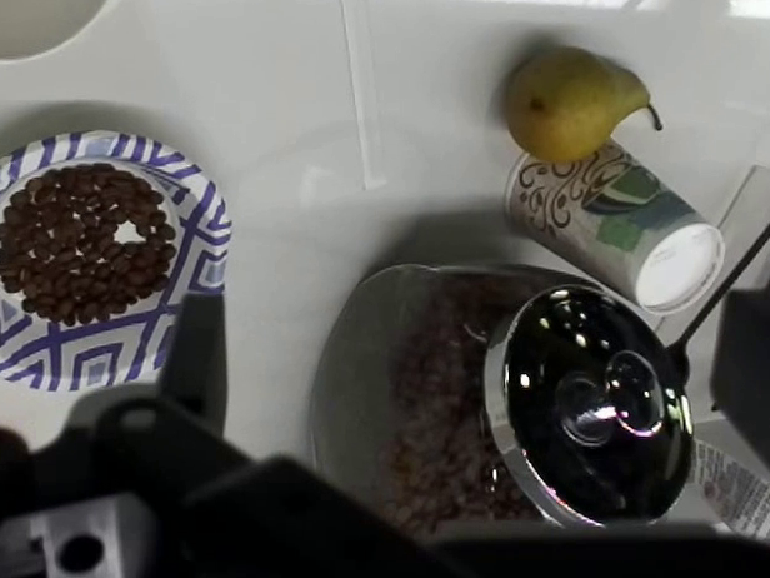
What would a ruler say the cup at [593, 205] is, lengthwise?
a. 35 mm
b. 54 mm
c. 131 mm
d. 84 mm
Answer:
c
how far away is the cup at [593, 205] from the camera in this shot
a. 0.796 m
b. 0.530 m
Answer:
b
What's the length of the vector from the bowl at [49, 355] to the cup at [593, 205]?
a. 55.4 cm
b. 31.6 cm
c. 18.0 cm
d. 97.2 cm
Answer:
b
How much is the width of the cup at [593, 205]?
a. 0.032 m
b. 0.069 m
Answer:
b
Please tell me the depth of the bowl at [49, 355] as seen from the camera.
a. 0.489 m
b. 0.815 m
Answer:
a
